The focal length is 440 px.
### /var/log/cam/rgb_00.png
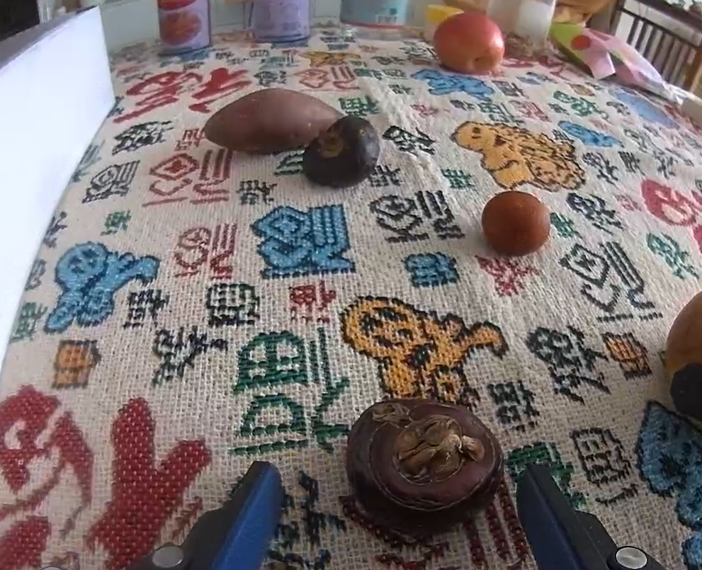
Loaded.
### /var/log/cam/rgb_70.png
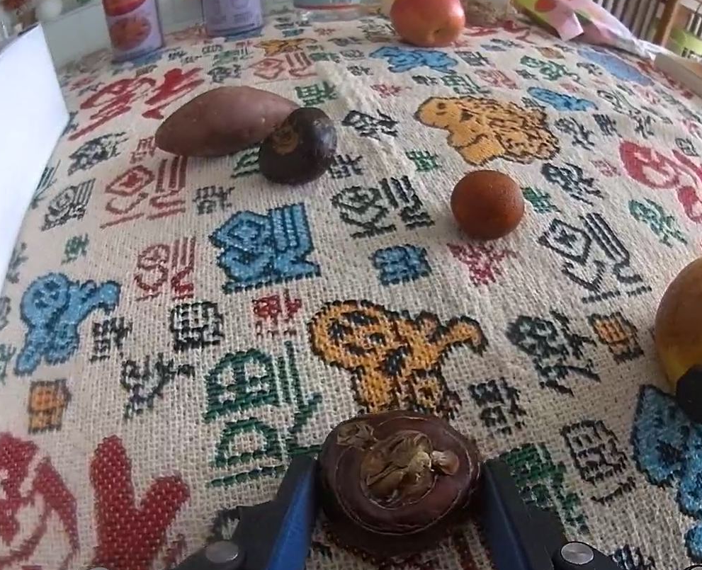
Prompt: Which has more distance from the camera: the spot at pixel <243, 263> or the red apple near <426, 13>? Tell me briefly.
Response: That's the red apple near <426, 13>.

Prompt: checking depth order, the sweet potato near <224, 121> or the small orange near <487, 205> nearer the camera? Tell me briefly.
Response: That would be the small orange.

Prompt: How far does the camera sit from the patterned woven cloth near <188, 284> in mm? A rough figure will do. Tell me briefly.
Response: About 174 mm.

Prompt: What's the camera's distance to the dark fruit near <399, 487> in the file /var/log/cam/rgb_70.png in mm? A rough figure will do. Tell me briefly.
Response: 95 mm or so.

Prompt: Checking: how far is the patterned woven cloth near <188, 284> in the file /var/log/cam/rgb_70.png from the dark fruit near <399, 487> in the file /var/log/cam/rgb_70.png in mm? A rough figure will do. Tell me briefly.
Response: About 121 mm.

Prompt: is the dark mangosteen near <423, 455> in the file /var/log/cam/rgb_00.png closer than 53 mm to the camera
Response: nope

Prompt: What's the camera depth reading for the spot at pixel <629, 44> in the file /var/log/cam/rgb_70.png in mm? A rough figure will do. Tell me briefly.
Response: Roughly 459 mm from the viewpoint.

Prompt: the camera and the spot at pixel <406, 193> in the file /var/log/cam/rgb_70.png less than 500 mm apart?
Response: yep

